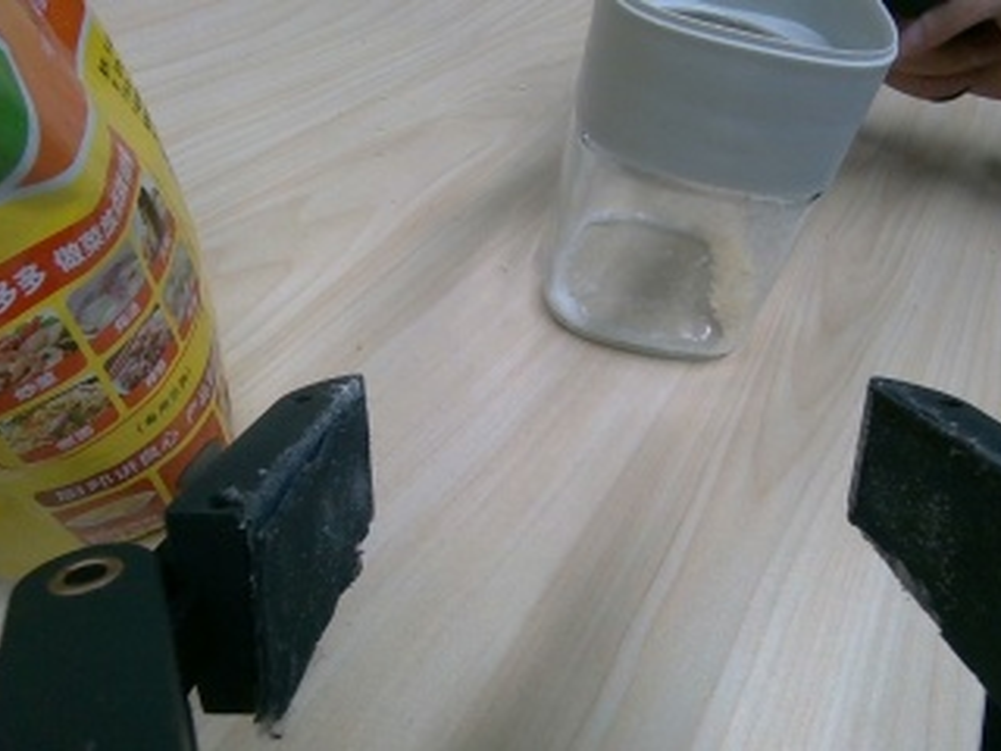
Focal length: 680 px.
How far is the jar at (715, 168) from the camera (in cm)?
17.8
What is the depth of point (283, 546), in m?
0.071
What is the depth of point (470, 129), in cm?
29.8
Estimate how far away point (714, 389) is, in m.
0.220
